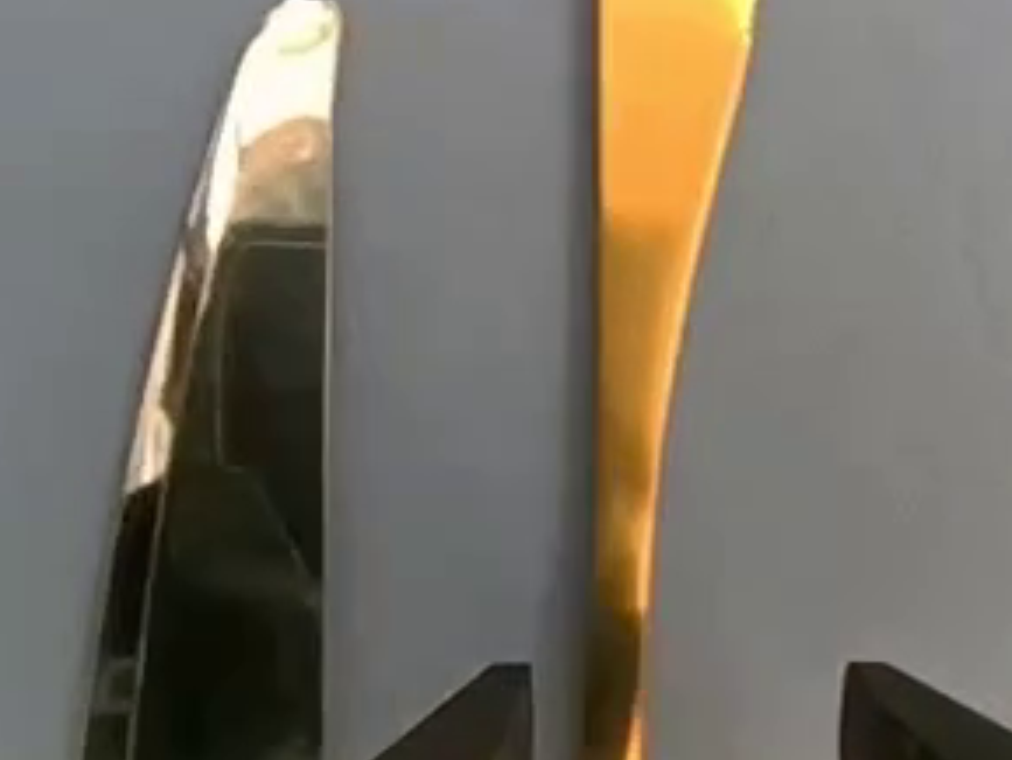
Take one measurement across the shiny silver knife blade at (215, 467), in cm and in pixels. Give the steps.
True span ≈ 1.9 cm
Edges: (132, 462), (324, 474)
Span in pixels = √((324 − 132)² + (474 − 462)²) = 192 px
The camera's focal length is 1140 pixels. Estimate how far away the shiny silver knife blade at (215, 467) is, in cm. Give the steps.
Distance = focal length × true span ÷ span in pixels = 1140 × 1.9 ÷ 192 = 11.3 cm
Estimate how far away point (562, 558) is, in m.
0.118
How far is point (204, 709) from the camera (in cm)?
11.4
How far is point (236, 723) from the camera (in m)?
0.114
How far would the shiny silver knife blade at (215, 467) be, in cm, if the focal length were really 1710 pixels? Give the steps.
Distance = focal length × true span ÷ span in pixels = 1710 × 1.9 ÷ 192 = 16.9 cm
